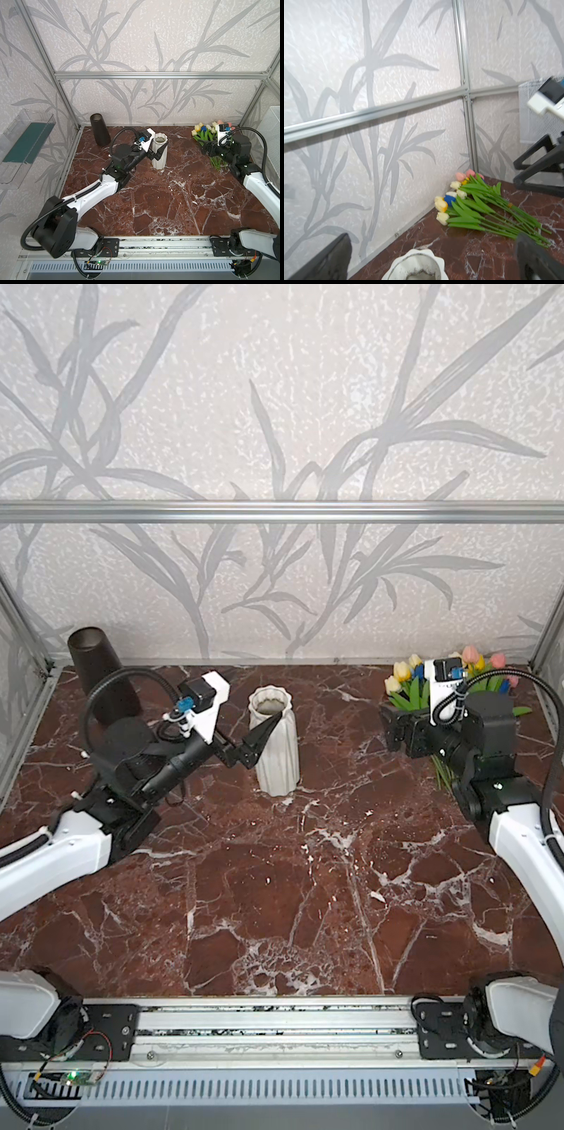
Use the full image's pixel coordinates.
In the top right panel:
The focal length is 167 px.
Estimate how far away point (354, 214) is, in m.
0.49
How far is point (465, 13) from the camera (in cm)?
68.4
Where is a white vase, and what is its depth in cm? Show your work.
Position in the image: (414, 272)
Opposite edges: (386, 272), (445, 272)
Size in pixels = 445 - 386 = 59 px
Real size ~ 6.5 cm
Distance from the camera = focal length * real size / size in pixels = 167 * 6.5 / 59 = 18.4 cm
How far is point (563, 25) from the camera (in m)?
0.49
